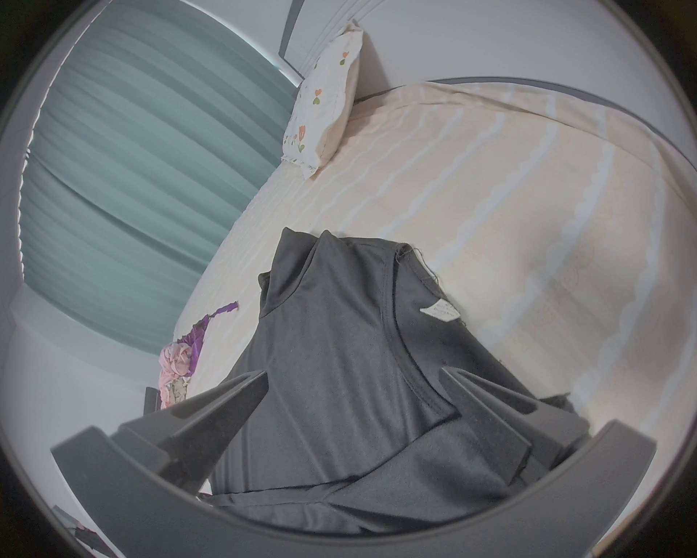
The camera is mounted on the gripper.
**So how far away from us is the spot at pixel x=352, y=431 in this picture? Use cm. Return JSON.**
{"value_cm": 13.6}

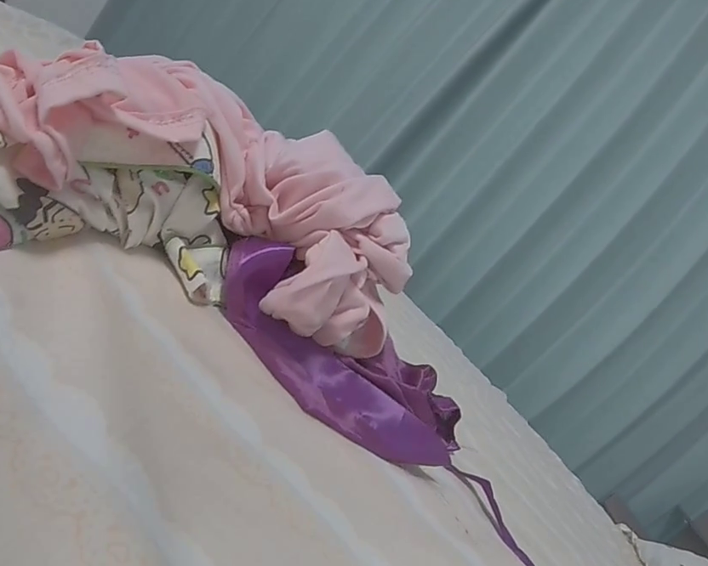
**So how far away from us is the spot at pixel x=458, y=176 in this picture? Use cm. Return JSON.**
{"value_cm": 137.7}

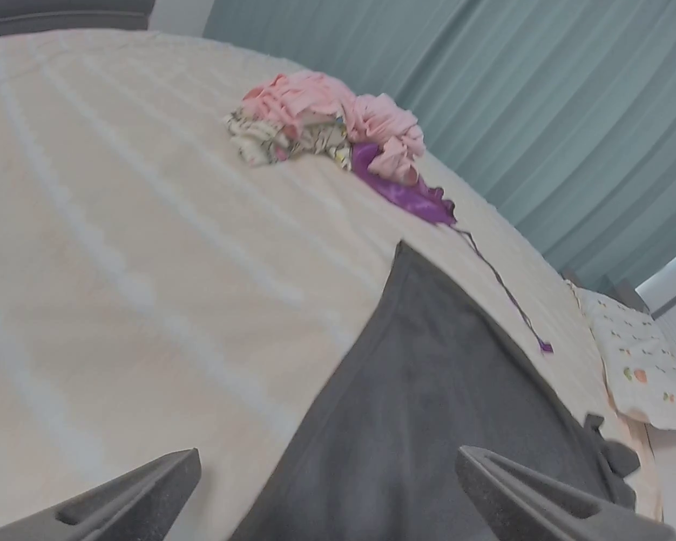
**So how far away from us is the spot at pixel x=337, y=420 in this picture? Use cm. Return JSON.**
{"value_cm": 14.3}

